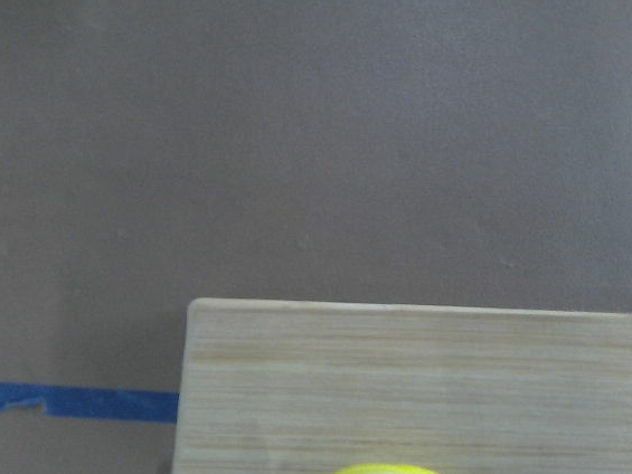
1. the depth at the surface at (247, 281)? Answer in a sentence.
Measured from the camera, the surface at (247, 281) is 18.9 cm away.
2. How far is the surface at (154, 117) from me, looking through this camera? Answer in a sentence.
The surface at (154, 117) is at a depth of 20.2 cm.
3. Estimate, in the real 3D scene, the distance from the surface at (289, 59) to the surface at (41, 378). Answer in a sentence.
The straight-line distance between the surface at (289, 59) and the surface at (41, 378) is 14.9 cm.
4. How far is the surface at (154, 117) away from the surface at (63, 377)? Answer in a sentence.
Going straight from the surface at (154, 117) to the surface at (63, 377) covers 10.0 cm.
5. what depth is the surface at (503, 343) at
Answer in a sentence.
The surface at (503, 343) appears at a camera distance of 16.5 cm.
